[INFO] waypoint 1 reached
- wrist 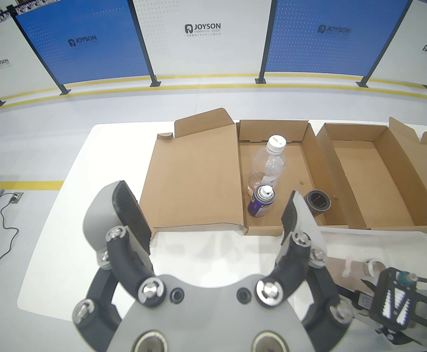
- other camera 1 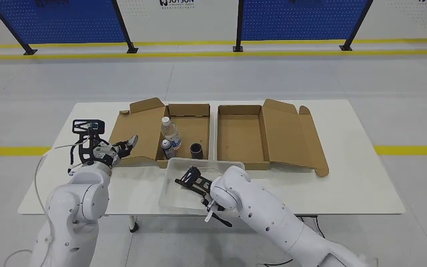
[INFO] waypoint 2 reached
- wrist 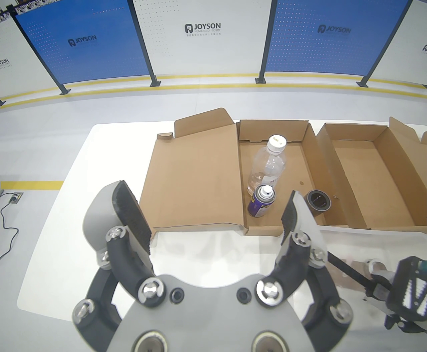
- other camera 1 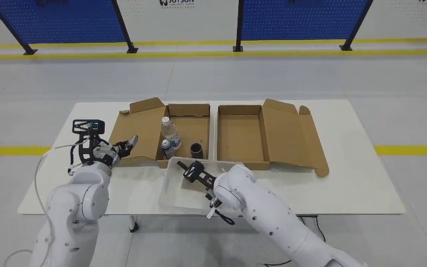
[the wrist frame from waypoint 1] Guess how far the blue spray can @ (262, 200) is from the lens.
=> 12.4 inches
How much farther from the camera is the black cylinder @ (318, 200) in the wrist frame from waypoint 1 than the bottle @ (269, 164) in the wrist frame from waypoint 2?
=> 1.9 inches
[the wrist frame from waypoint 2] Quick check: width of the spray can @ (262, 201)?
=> 1.5 inches
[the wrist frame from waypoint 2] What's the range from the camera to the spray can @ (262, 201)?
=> 12.4 inches
